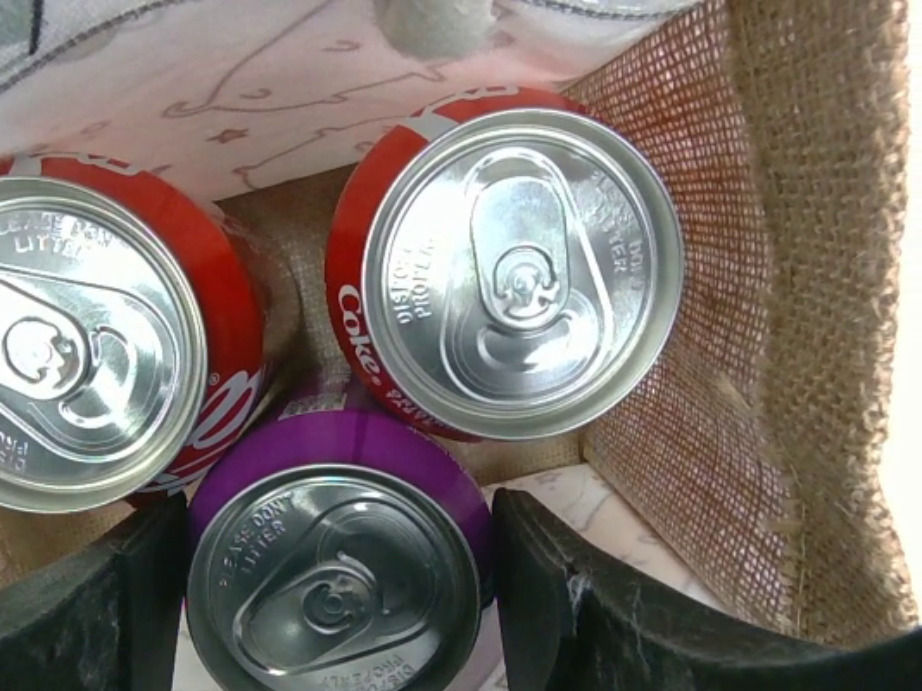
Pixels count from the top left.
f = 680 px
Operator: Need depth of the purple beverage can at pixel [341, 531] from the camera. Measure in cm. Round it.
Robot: Somewhere near 12 centimetres.
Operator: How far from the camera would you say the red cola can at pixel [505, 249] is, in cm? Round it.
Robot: It's roughly 11 centimetres from the lens.
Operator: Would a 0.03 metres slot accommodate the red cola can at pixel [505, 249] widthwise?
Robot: no
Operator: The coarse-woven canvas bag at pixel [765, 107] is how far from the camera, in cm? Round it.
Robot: That's 9 centimetres.
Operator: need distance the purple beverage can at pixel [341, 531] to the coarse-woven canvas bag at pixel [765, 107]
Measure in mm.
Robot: Looks like 93 millimetres.
